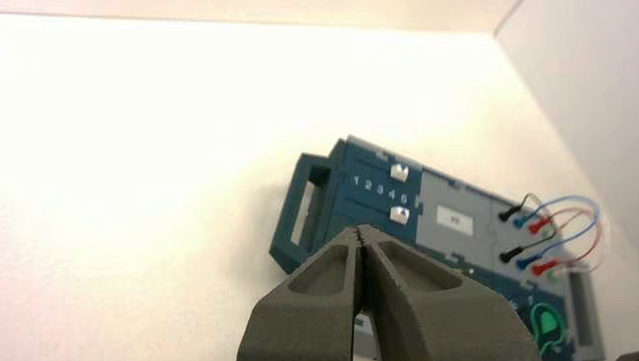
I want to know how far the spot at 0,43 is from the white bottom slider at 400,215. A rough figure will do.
About 48 centimeters, straight-line.
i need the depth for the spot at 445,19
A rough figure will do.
Maybe 71 centimeters.
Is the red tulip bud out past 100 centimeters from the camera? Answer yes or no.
I can't see the red tulip bud here.
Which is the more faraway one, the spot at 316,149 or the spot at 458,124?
The spot at 458,124 sits farther back.
